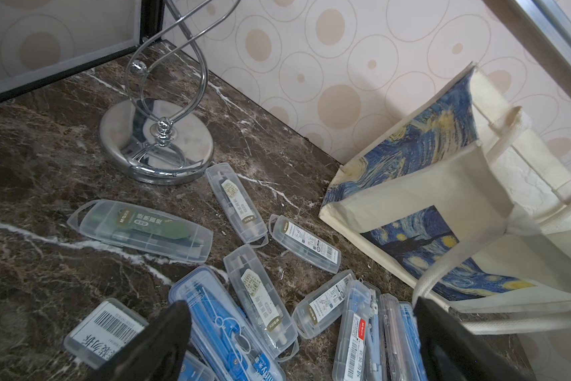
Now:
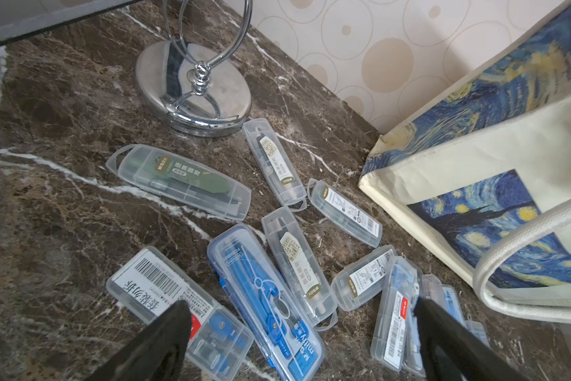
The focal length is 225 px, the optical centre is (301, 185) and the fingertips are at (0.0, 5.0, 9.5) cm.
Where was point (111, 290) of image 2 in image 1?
[69, 346]
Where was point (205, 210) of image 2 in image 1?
[167, 256]
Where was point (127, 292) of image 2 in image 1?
[85, 346]
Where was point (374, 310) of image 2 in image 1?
[335, 335]
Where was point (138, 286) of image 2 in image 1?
[97, 339]
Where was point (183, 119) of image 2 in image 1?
[146, 171]
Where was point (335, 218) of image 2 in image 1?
[295, 250]
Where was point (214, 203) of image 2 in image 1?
[176, 248]
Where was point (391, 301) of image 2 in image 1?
[349, 324]
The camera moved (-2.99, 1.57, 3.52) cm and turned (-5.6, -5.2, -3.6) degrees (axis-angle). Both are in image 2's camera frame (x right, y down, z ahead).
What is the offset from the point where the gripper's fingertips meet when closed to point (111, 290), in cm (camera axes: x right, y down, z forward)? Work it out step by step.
Match in image 1: (69, 346)
Lens distortion: small
Corrected for the turn = (69, 346) rotated by (5.6, 5.2, 3.6) degrees = (111, 292)
Disparity in y = 292 − 290 = 2 px, too small to triangulate
Estimated depth ≈ 17.2 cm
Right of the camera ≈ -14.6 cm
Down from the camera ≈ 7.5 cm
Offset = (right, down, depth) − fingertips = (-14.6, 7.5, 17.2) − (0.0, 5.0, 9.5) = (-14.6, 2.5, 7.7) cm
Between the fingers? no
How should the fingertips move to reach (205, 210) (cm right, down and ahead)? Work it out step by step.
Match in image 1: (167, 256)
Lens distortion: small
Corrected for the turn = (167, 256) rotated by (5.6, 5.2, 3.6) degrees = (193, 222)
Disparity in x = 193 − 205 = -12 px
Pixels from centre = 193 − 301 = -108 px
Depth = (focal length × move right − pixels from centre × move ahead) / disparity = (225 × (-2.99) − (-108) × 3.52) / (-12) = (-672.75 − (-380.16)) / (-12) = -292.59 / (-12) = 24.4 cm
Right of the camera = (x − centre x) × depth / focal length = (205 − 301) × 24.4 / 225 = -10.4 cm
Down from the camera = (y − centre y) × depth / focal length = (210 − 185) × 24.4 / 225 = 2.7 cm
Offset = (right, down, depth) − fingertips = (-10.4, 2.7, 24.4) − (0.0, 5.0, 9.5) = (-10.4, -2.3, 14.9) cm
Between the fingers? no
